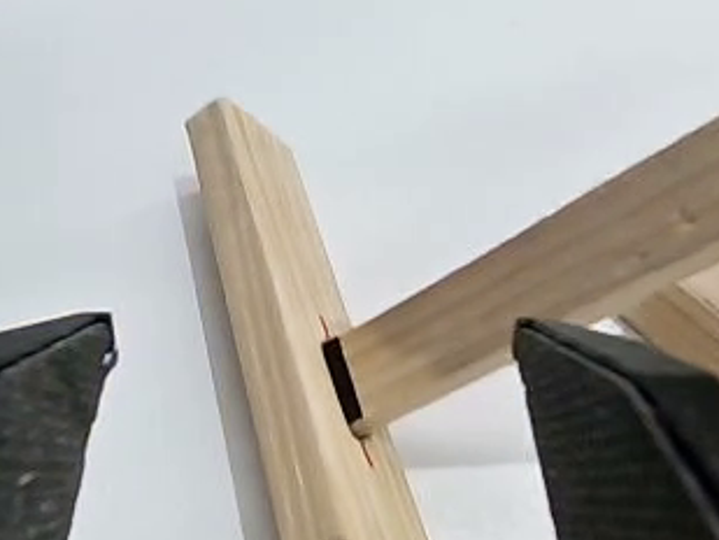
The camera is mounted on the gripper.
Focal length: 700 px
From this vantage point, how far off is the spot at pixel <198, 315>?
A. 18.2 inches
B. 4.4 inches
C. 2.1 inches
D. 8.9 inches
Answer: D
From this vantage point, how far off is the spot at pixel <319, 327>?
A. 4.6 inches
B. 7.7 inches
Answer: B
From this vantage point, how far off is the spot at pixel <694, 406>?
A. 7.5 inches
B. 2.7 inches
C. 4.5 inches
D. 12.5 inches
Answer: B
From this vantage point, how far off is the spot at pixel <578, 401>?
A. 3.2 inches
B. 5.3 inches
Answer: A
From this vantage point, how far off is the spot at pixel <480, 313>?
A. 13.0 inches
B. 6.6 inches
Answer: B
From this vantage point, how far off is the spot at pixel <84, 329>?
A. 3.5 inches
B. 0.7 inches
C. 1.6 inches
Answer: A
